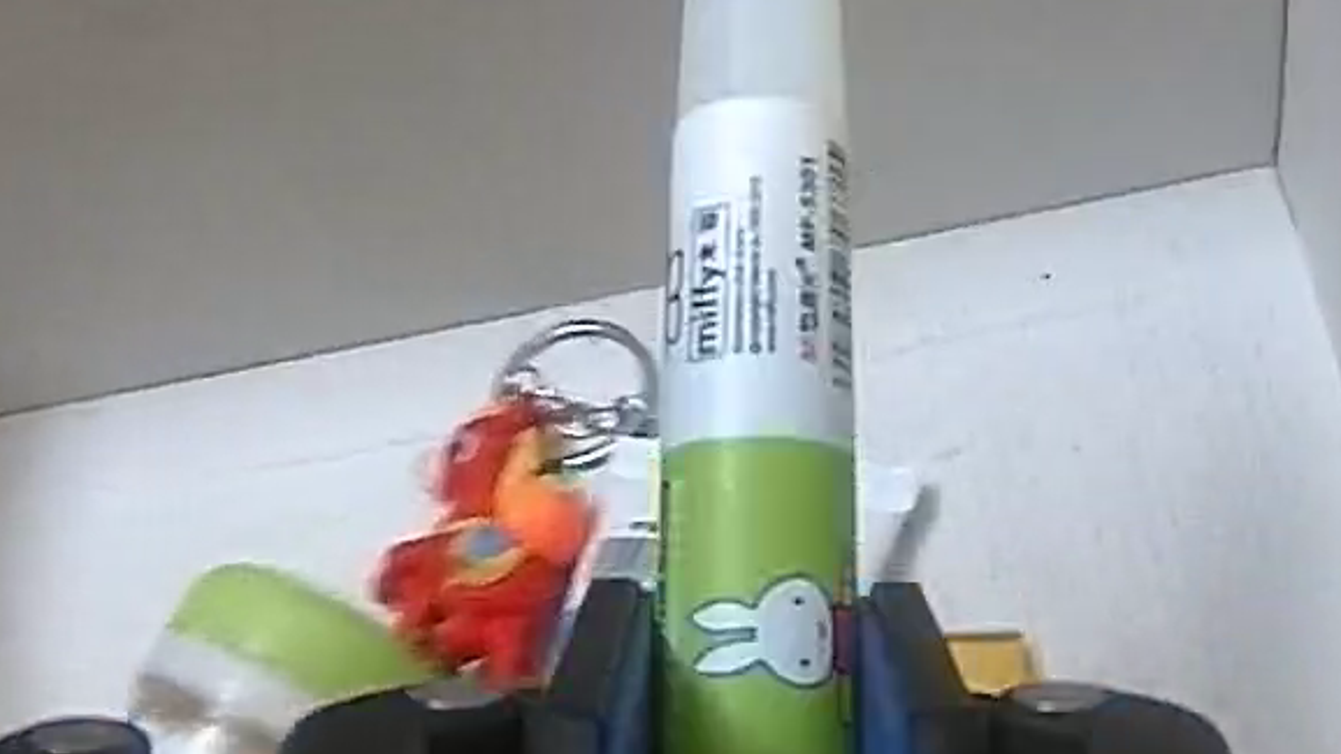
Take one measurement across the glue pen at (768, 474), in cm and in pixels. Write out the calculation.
True size ≈ 1.5 cm
Endpoints: (662, 474), (854, 474)
Size in pixels = 854 - 662 = 192 px
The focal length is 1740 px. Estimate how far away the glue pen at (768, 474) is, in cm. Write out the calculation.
Distance = focal length * true size / size in pixels = 1740 * 1.5 / 192 = 13.6 cm
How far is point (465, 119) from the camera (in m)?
0.280
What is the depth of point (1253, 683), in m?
0.253
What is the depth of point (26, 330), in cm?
30.6
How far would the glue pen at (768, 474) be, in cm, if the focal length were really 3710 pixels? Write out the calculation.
Distance = focal length * true size / size in pixels = 3710 * 1.5 / 192 = 29.0 cm
